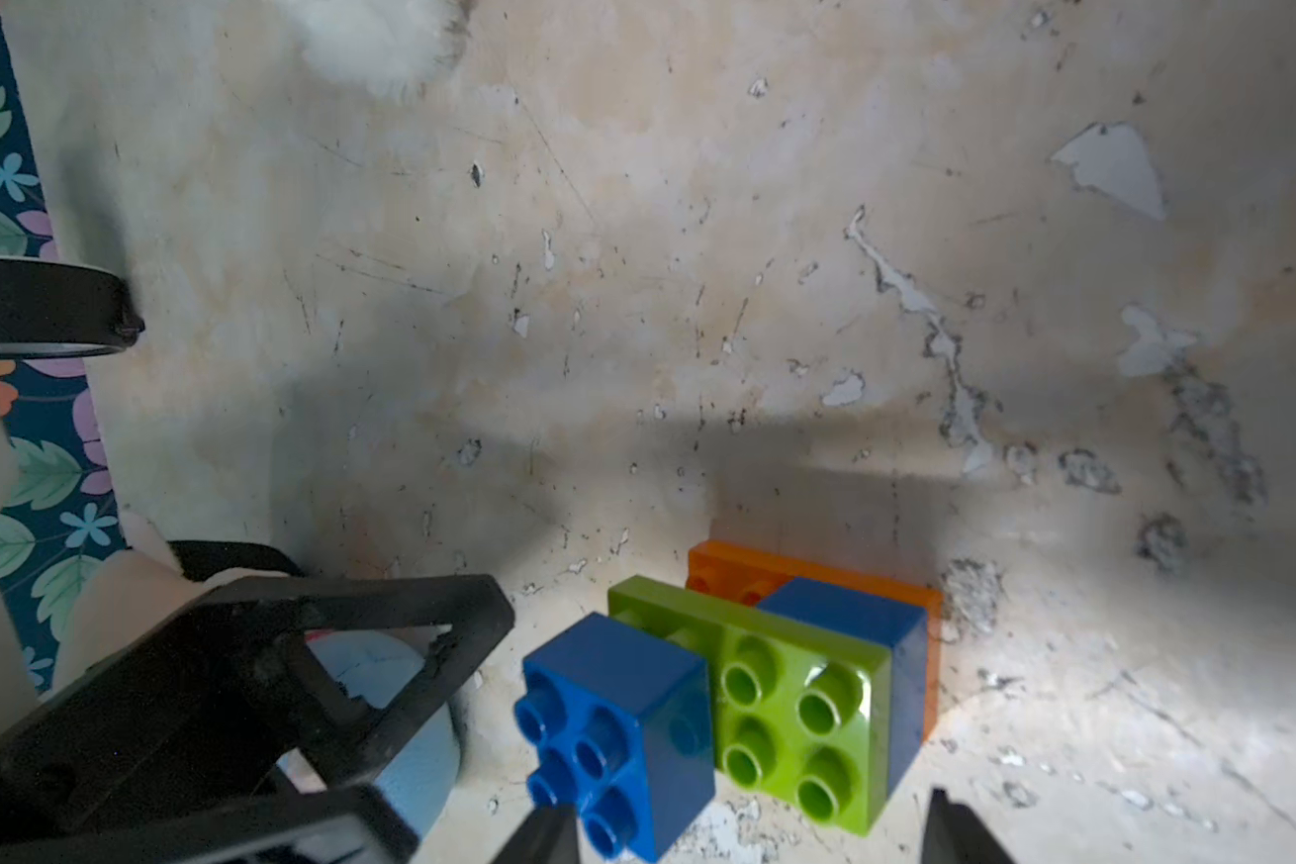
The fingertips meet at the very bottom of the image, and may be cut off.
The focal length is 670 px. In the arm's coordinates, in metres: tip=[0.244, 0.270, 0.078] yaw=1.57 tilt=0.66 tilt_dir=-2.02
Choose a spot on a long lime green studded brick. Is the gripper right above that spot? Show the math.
Long lime green studded brick: at (801, 685)
Spot straight below the gripper: (824, 740)
Offset right in the picture ≈ -0.006 m
Offset up in the picture ≈ 0.007 m
Picture right, in the arm's axes = (cos(yaw), sin(yaw)) = (cos(1.57), sin(1.57)) = (0.001, 1.000)
Picture up, in the arm's axes = (-sin(yaw), cos(yaw)) = (-1.000, 0.001)
Move = offset right * picture right + offset up * picture up = -0.006 * (0.001, 1.000) + 0.007 * (-1.000, 0.001) = (-0.007, -0.006) m
Target = tip + move = (0.244, 0.270) + (-0.007, -0.006) = (0.237, 0.264) m
Distance to move = sqrt((-0.007)^2 + (-0.006)^2) = 0.009 m
Lined up (within 0.02 m)? 0.009 < 0.02, so yes
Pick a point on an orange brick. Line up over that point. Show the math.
Orange brick: at (742, 573)
Spot straight below the gripper: (824, 740)
Offset right in the picture ≈ -0.038 m
Offset up in the picture ≈ 0.012 m
Picture right, in the arm's axes = (cos(yaw), sin(yaw)) = (cos(1.57), sin(1.57)) = (0.001, 1.000)
Picture up, in the arm's axes = (-sin(yaw), cos(yaw)) = (-1.000, 0.001)
Move = offset right * picture right + offset up * picture up = -0.038 * (0.001, 1.000) + 0.012 * (-1.000, 0.001) = (-0.012, -0.038) m
Target = tip + move = (0.244, 0.270) + (-0.012, -0.038) = (0.232, 0.232) m
Distance to move = sqrt((-0.012)^2 + (-0.038)^2) = 0.040 m
Already lined up (within 0.02 m)? 0.040 >= 0.02, so no
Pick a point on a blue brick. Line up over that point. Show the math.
Blue brick: at (616, 706)
Spot straight below the gripper: (824, 740)
Offset right in the picture ≈ -0.030 m
Offset up in the picture ≈ 0.006 m
Picture right, in the arm's axes = (cos(yaw), sin(yaw)) = (cos(1.57), sin(1.57)) = (0.001, 1.000)
Picture up, in the arm's axes = (-sin(yaw), cos(yaw)) = (-1.000, 0.001)
Move = offset right * picture right + offset up * picture up = -0.030 * (0.001, 1.000) + 0.006 * (-1.000, 0.001) = (-0.006, -0.030) m
Target = tip + move = (0.244, 0.270) + (-0.006, -0.030) = (0.238, 0.240) m
Distance to move = sqrt((-0.006)^2 + (-0.030)^2) = 0.031 m
Already lined up (within 0.02 m)? 0.031 >= 0.02, so no
